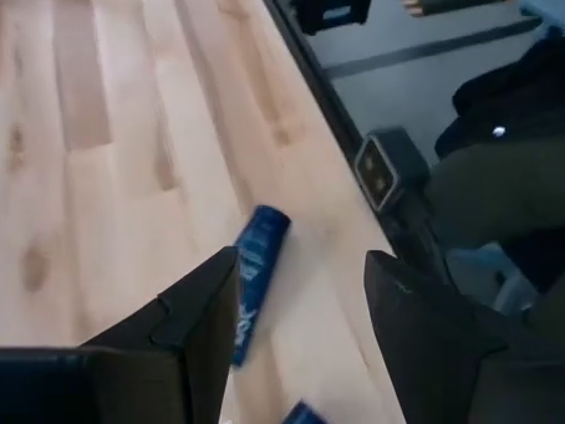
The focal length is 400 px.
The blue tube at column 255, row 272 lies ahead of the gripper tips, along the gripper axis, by 13.6 centimetres.
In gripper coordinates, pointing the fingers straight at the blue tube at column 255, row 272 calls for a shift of 1.7 centimetres to the left and 7.7 centimetres down.
